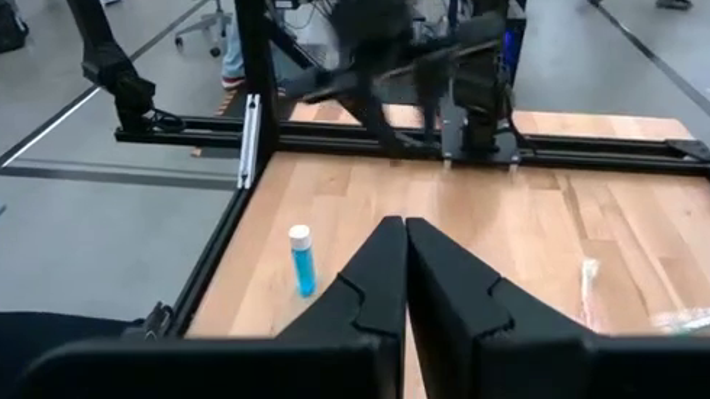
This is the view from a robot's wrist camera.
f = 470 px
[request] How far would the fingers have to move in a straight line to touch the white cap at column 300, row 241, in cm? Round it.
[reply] 43 cm
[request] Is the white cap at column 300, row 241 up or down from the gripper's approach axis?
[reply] down
